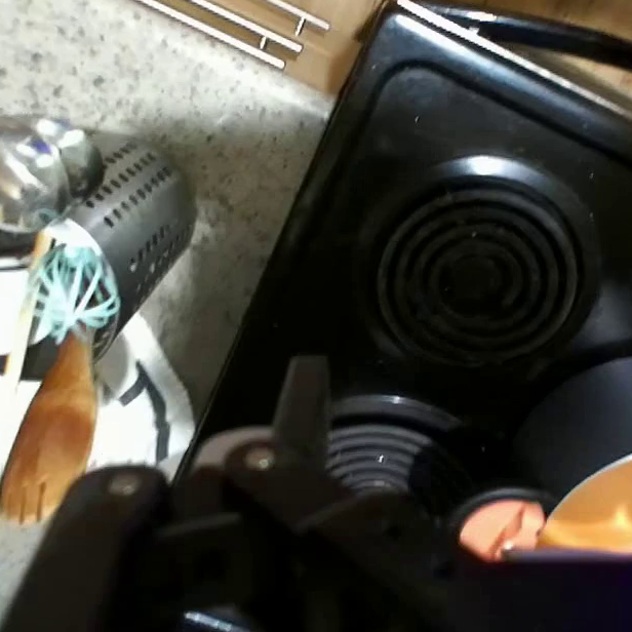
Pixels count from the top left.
Counting pixel columns from the left edge, does the stove located at (534, 235) sit in a lower-numbered column than the wooden spatula located at (55, 435)? No.
Which way does the wooden spatula located at (55, 435) travel if it's shoved inward, toward the photo's middle, left or right? Right.
Ranking the objects by how close they appear to the image's bottom edge, closest first, does the stove located at (534, 235) rank above the wooden spatula located at (55, 435)? No.
